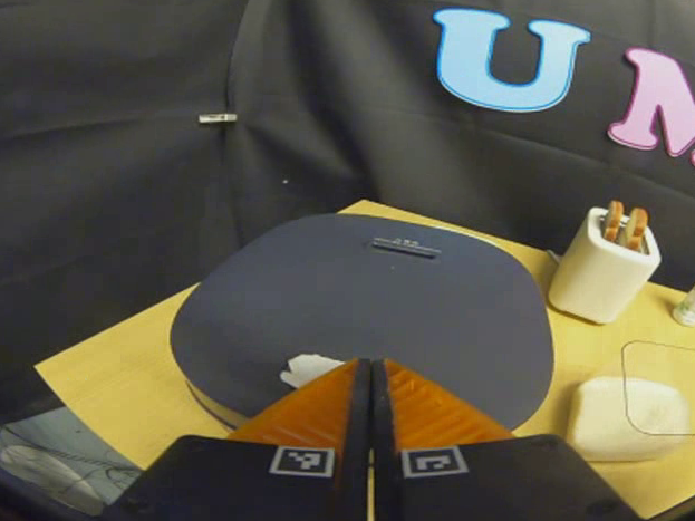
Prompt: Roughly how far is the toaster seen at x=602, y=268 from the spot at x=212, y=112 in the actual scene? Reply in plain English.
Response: The distance from the toaster seen at x=602, y=268 to the spot at x=212, y=112 is 1.10 meters.

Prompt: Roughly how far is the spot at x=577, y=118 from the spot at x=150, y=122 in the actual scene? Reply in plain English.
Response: The distance from the spot at x=577, y=118 to the spot at x=150, y=122 is 1.09 meters.

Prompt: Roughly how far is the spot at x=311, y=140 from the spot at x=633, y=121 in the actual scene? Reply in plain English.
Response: The distance from the spot at x=311, y=140 to the spot at x=633, y=121 is 0.88 meters.

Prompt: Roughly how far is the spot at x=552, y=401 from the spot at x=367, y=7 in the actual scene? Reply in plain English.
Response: The distance from the spot at x=552, y=401 to the spot at x=367, y=7 is 1.02 meters.

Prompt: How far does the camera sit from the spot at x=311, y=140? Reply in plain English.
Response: From the viewpoint of this photo, the spot at x=311, y=140 is 1.00 meters away.

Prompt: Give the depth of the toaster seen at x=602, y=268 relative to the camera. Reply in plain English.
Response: Judging by eye, the toaster seen at x=602, y=268 is 0.45 meters from the camera.

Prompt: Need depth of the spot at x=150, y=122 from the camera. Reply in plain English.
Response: Measured from the camera, the spot at x=150, y=122 is 0.81 meters away.

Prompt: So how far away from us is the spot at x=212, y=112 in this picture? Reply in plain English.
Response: From the viewpoint of this photo, the spot at x=212, y=112 is 0.96 meters away.

